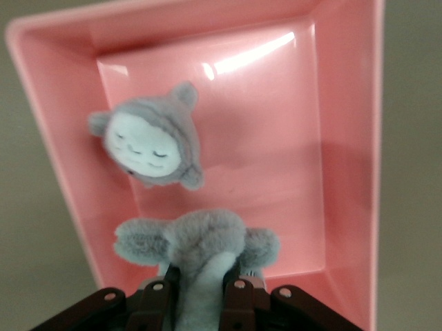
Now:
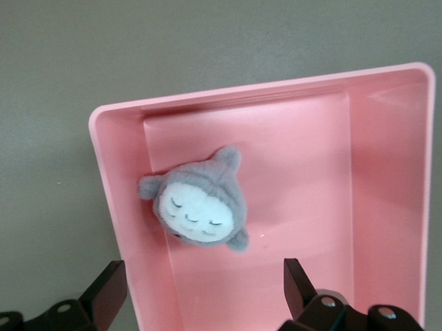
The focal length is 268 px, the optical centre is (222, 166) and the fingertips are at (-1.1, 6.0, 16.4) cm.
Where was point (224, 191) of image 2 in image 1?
[169, 121]
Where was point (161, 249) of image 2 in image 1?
[124, 192]
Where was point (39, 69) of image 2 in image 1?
out of view
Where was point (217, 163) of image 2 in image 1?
[167, 96]
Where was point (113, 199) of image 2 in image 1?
[51, 131]
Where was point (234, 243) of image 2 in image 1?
[186, 179]
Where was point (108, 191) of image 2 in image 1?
[43, 121]
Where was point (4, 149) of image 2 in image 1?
out of view
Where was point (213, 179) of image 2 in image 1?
[158, 110]
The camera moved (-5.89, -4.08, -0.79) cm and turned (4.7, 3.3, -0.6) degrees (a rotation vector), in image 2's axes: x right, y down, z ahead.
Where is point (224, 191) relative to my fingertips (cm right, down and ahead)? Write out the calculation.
In image 1: (169, 121)
Lens distortion: small
Corrected for the turn = (169, 121) rotated by (-4.7, -3.3, 0.6) degrees = (154, 142)
Disparity in x = 154 - 224 = -70 px
Pixels from centre = 154 - 222 = -68 px
Depth = (focal length * move right - pixels from centre * move ahead) / disparity = (268 * (-5.89) - (-68) * (-0.79)) / (-70) = (-1578.52 - 53.72) / (-70) = -1632.24 / (-70) = 23.3 cm
Right of the camera = (x - centre x) * depth / focal length = (224 - 222) * 23.3 / 268 = 0.2 cm
Down from the camera = (y - centre y) * depth / focal length = (191 - 166) * 23.3 / 268 = 2.2 cm
From the fingertips = (right, down, depth) - fingertips = (0.2, 2.2, 23.3) - (-1.1, 6.0, 16.4) = (1.3, -3.8, 6.9) cm
Between the fingers? no
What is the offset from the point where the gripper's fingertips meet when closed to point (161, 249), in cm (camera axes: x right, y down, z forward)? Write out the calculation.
In image 1: (124, 192)
Lens distortion: small
Corrected for the turn = (124, 192) rotated by (-4.7, -3.3, 0.6) degrees = (104, 214)
Disparity in x = 104 - 161 = -57 px
Pixels from centre = 104 - 222 = -118 px
Depth = (focal length * move right - pixels from centre * move ahead) / disparity = (268 * (-5.89) - (-118) * (-0.79)) / (-57) = (-1578.52 - 93.22) / (-57) = -1671.74 / (-57) = 29.3 cm
Right of the camera = (x - centre x) * depth / focal length = (161 - 222) * 29.3 / 268 = -6.7 cm
Down from the camera = (y - centre y) * depth / focal length = (249 - 166) * 29.3 / 268 = 9.1 cm
From the fingertips = (right, down, depth) - fingertips = (-6.7, 9.1, 29.3) - (-1.1, 6.0, 16.4) = (-5.6, 3.1, 12.9) cm
Between the fingers? no
